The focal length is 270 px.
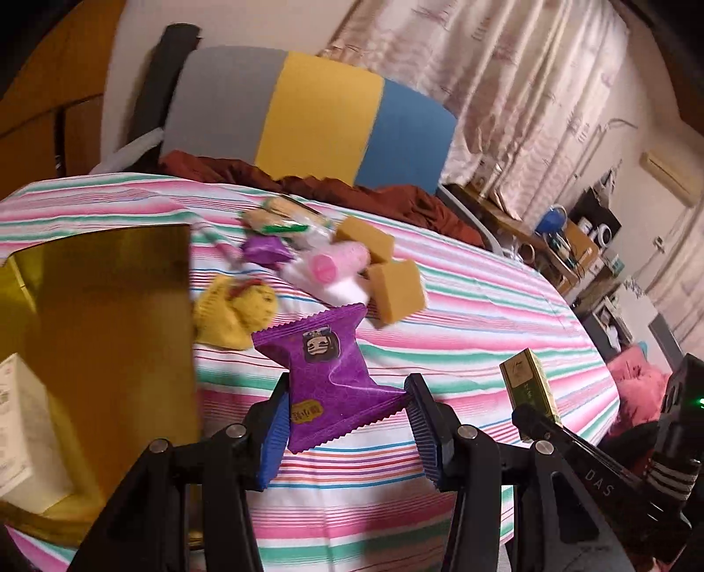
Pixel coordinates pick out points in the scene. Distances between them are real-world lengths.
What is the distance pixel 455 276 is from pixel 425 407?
426mm

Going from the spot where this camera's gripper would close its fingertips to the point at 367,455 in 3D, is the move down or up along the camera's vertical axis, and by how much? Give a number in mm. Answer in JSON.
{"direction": "down", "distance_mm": 84}

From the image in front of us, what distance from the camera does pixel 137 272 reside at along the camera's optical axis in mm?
227

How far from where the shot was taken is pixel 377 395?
10.2cm

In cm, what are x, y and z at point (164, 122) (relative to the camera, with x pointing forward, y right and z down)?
(65.8, -70.1, -69.3)

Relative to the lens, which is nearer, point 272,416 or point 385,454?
point 272,416

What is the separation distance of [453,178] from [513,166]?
36.0cm

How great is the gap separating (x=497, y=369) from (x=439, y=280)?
176mm

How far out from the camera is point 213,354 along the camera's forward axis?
0.674 ft

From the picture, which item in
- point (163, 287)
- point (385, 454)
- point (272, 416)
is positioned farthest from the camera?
point (163, 287)

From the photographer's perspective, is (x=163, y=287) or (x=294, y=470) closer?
(x=294, y=470)

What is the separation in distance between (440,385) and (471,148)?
1.356 metres

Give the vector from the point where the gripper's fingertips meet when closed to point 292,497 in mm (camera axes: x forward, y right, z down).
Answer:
(17, -39, 95)

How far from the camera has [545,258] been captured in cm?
155.0

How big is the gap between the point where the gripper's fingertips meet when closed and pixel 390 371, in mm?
135

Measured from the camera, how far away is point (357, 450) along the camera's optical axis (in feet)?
0.628

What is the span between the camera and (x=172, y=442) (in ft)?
0.474

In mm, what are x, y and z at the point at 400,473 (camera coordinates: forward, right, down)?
(186, 41, 135)

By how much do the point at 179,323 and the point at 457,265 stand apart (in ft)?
1.589

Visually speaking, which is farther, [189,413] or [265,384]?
[265,384]

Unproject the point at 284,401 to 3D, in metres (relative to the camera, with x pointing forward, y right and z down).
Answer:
(0.093, -0.024, 0.035)

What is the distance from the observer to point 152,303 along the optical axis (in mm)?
214

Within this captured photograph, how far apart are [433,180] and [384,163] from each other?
244 mm

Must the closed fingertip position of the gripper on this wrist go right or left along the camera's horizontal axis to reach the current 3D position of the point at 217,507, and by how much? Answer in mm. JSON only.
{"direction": "left", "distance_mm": 30}

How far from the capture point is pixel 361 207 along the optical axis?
0.523 metres

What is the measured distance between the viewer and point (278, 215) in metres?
0.318

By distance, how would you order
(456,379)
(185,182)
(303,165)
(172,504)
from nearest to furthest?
(172,504)
(456,379)
(185,182)
(303,165)
